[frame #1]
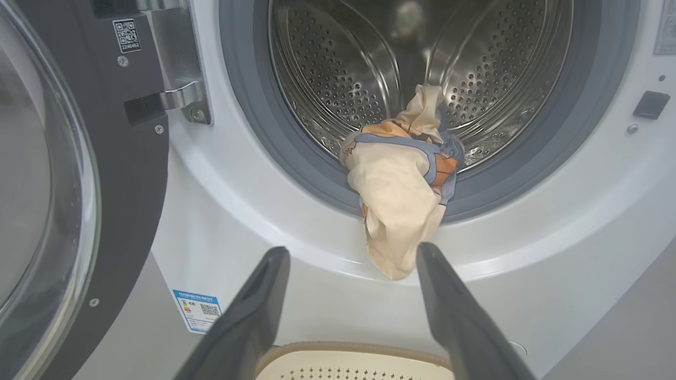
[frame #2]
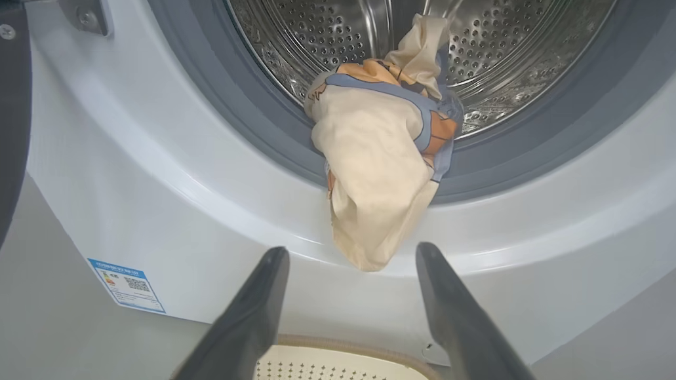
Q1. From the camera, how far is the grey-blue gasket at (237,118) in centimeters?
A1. It's roughly 23.1 cm from the lens.

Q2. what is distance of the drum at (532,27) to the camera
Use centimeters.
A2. That's 43.9 cm.

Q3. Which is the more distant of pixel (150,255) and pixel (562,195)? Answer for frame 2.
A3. The more distant is pixel (150,255).

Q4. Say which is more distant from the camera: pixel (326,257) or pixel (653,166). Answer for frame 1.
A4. Pixel (326,257) is more distant.

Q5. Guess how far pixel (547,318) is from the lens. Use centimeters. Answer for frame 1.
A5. 38.3 cm or so.

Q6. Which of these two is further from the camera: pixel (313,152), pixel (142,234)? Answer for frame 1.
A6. I'd go with pixel (313,152).

